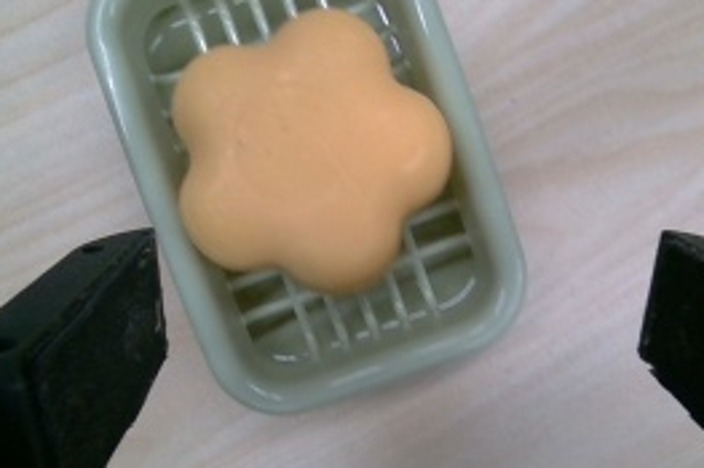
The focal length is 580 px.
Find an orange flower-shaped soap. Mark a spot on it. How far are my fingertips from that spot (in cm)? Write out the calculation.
Where the fingertips would meet: pixel (416, 292), depth ~ 11.2 cm
Orange flower-shaped soap: pixel (314, 148), depth ~ 13.2 cm
Forward = object depth - fingertip depth = 13.2 - 11.2 = 2.0 cm
Right of the fingertips ~ -2.1 cm
Down from the fingertips ~ -3.2 cm
Distance = sqrt(forward**2 + right**2 + down**2) = sqrt(2.0**2 + (-2.1)**2 + (-3.2)**2) = 4.3 cm
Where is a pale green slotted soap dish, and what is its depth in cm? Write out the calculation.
Position in the image: (499, 282)
Edges: (146, 208), (470, 95)
Size in pixels = sqrt((470 - 146)**2 + (208 - 95)**2) = 343 px
Physical size ~ 8.9 cm
Distance from the camera = focal length * physical size / size in pixels = 580 * 8.9 / 343 = 15.0 cm
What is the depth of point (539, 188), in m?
0.177
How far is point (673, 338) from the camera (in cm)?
9.2
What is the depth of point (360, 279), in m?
0.137
